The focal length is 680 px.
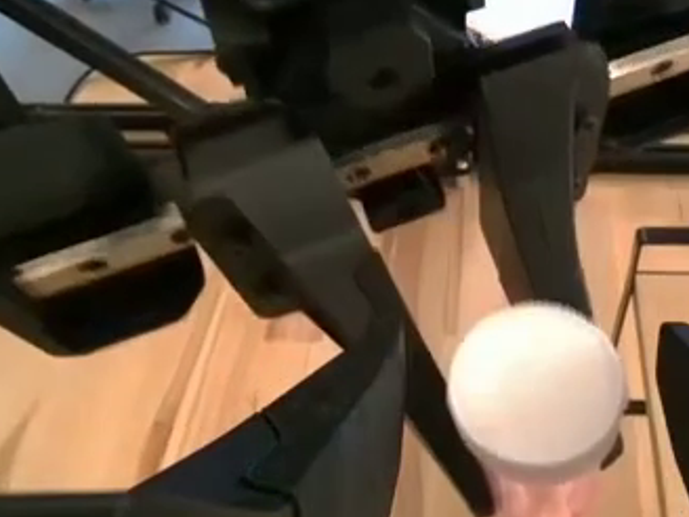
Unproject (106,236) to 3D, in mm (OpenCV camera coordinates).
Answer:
(-49, -5, 156)

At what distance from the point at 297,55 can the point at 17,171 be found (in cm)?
5.8

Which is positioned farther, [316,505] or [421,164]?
[421,164]

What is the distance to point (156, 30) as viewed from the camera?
2.46 meters

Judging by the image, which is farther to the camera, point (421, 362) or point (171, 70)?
point (171, 70)

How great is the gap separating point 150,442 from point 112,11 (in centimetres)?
241.7

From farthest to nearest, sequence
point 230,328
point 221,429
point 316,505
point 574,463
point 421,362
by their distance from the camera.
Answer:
point 230,328 > point 221,429 > point 421,362 > point 574,463 > point 316,505

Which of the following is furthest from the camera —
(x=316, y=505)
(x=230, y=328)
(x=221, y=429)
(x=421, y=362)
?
(x=230, y=328)

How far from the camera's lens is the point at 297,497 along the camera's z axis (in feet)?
0.20

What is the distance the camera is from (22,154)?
0.14 metres

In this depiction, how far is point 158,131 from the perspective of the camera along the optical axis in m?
0.69

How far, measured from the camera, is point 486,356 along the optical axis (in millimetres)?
108

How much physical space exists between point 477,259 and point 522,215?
0.41m

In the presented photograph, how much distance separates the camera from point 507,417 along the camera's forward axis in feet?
0.34

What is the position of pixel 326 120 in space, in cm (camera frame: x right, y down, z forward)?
(-0.3, -2.9, 14.6)

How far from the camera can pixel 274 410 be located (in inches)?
3.09

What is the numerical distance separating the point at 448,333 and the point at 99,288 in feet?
1.17

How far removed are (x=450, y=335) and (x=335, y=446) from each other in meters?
0.44

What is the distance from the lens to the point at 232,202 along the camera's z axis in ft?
0.45

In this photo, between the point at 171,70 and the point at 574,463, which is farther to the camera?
the point at 171,70

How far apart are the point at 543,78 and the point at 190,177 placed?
74 mm

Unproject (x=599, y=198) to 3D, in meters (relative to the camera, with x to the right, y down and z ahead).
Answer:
(0.221, -0.052, 0.561)

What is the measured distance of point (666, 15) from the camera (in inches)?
5.76
